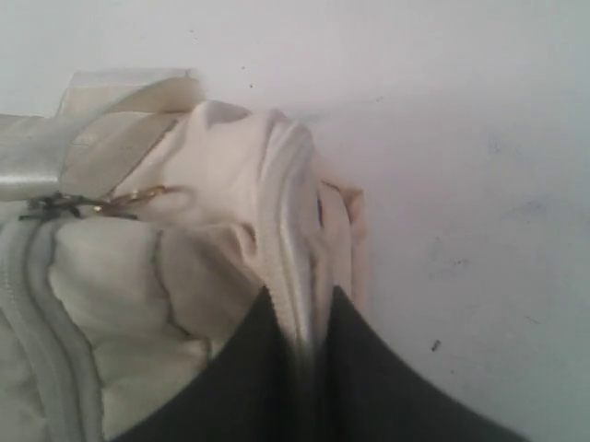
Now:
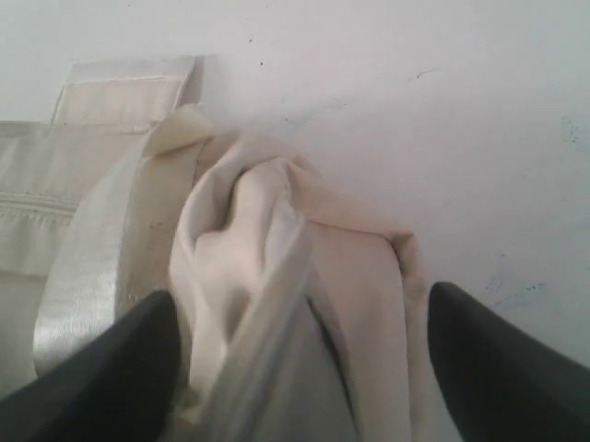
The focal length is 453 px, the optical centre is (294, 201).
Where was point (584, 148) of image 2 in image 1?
[504, 154]
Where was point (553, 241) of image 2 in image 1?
[476, 227]
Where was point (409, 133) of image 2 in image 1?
[366, 139]
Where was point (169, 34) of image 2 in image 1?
[165, 52]
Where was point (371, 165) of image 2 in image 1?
[333, 164]
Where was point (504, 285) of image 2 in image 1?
[436, 261]
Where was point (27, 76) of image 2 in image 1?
[35, 82]
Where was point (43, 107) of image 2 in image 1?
[48, 108]
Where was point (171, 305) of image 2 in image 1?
on the gripper
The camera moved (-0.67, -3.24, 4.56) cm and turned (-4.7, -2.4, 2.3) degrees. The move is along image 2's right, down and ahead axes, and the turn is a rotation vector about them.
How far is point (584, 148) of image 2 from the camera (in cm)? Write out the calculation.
In image 1: (504, 154)
Lens distortion: small
Corrected for the turn = (504, 154) rotated by (4.7, 2.4, -2.3) degrees = (528, 106)
Shift in x = 528 − 584 = -56 px
Pixels from centre = 528 − 294 = 234 px
Depth = (focal length × move right − pixels from centre × move ahead) / shift = (453 × (-0.67) − 234 × 4.56) / (-56) = (-303.51 − 1067.04) / (-56) = -1370.55 / (-56) = 24.5 cm
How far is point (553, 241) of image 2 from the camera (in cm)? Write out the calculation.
In image 1: (476, 227)
Lens distortion: small
Corrected for the turn = (476, 227) rotated by (4.7, 2.4, -2.3) degrees = (498, 182)
Shift in y = 182 − 241 = -59 px
Pixels from centre = 182 − 201 = -19 px
Depth = (focal length × move down − pixels from centre × move ahead) / shift = (453 × (-3.24) − (-19) × 4.56) / (-59) = (-1467.72 − (-86.64)) / (-59) = -1381.08 / (-59) = 23.4 cm
